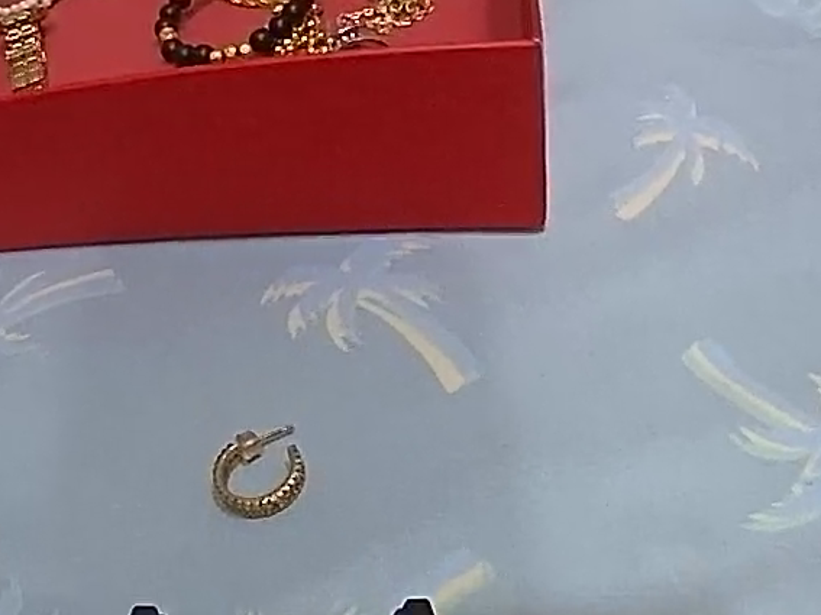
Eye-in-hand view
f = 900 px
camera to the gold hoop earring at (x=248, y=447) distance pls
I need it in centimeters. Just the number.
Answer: 17.6
